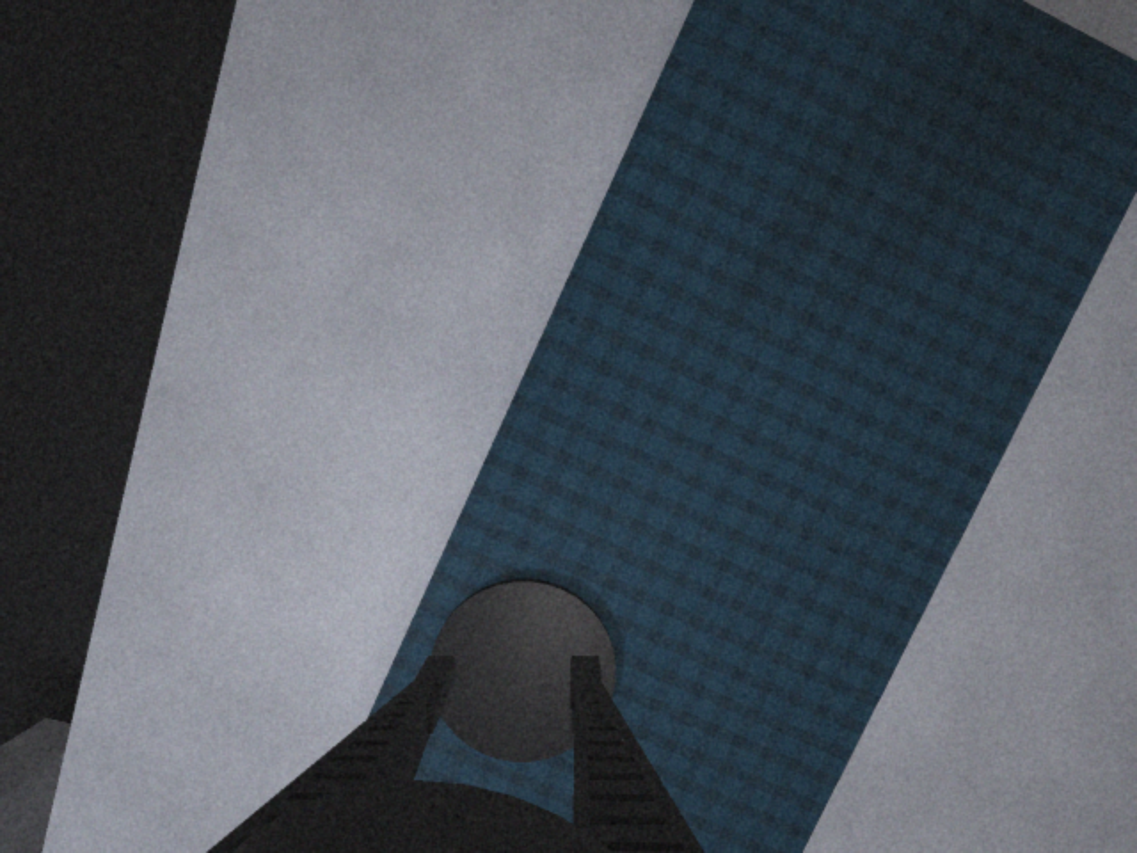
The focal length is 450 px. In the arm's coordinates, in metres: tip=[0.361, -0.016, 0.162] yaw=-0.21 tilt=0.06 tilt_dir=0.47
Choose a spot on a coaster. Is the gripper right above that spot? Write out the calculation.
Coaster: pixel (519, 667)
Going straight down, the gripper lands at: (531, 557)
Error right in the image ~ -0.007 m
Error up in the image ~ -0.050 m
Image right, in the arm's axes = (cos(yaw), sin(yaw)) = (cos(-0.21), sin(-0.21)) = (0.978, -0.208)
Image up, in the arm's axes = (-sin(yaw), cos(yaw)) = (0.208, 0.978)
Move = error right * image right + error up * image up = -0.007 * (0.978, -0.208) + (-0.050) * (0.208, 0.978) = (-0.017, -0.047) m
New position = tip + move = (0.361, -0.016) + (-0.017, -0.047) = (0.344, -0.063) m
Length of the move = sqrt((-0.017)**2 + (-0.047)**2) = 0.050 m
Lined up (within 0.02 m)? 0.050 >= 0.02, so no
